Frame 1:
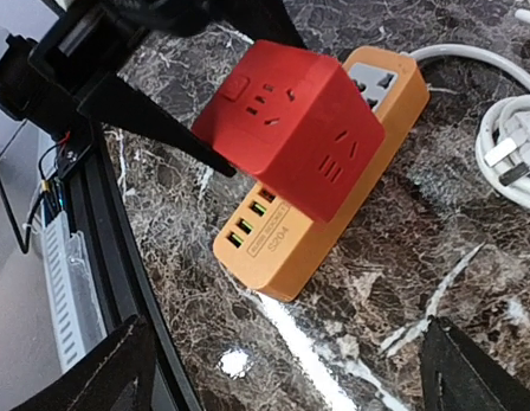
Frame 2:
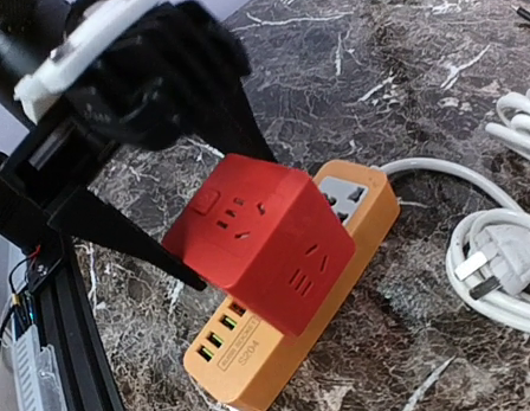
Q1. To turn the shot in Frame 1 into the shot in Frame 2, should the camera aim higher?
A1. Yes.

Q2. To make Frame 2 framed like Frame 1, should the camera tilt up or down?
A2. Down.

